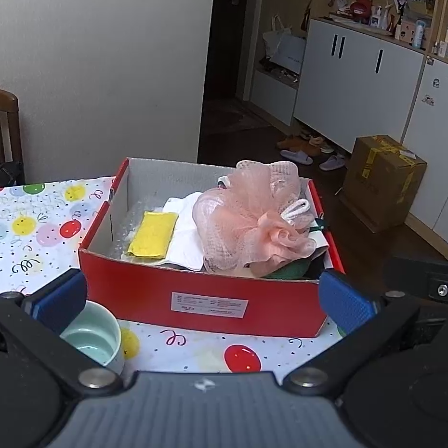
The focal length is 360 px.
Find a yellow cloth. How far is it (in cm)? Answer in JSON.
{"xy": [153, 233], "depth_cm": 40.1}
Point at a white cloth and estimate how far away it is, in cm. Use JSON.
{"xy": [187, 245], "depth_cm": 38.7}
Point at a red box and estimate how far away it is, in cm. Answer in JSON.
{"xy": [207, 298], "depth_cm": 35.9}
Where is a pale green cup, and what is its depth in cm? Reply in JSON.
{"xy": [91, 334], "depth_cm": 34.5}
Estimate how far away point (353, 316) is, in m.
0.098
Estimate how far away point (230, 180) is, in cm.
39.2
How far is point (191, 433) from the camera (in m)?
0.045
